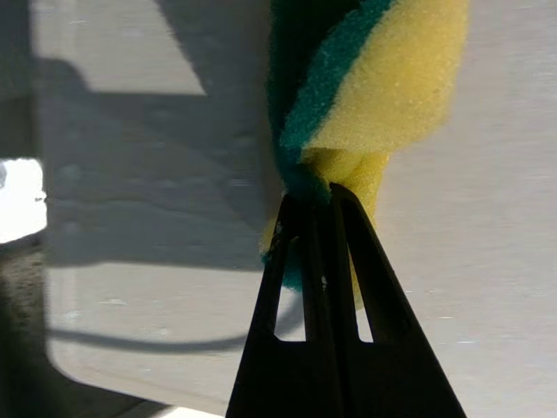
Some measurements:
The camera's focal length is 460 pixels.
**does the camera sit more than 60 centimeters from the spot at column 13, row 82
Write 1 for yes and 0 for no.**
0

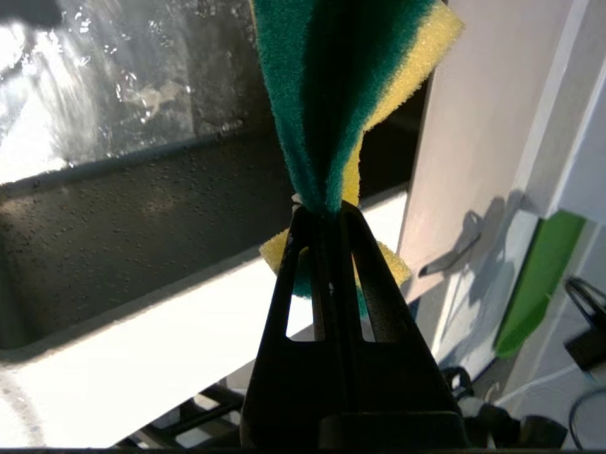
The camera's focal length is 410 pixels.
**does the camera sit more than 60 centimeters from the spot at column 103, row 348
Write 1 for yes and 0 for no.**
0

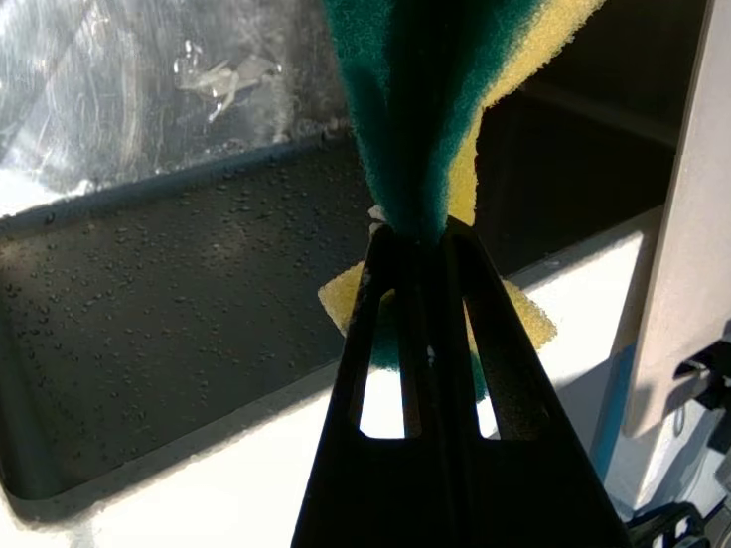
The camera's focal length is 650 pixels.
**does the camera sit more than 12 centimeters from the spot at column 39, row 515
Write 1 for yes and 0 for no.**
1

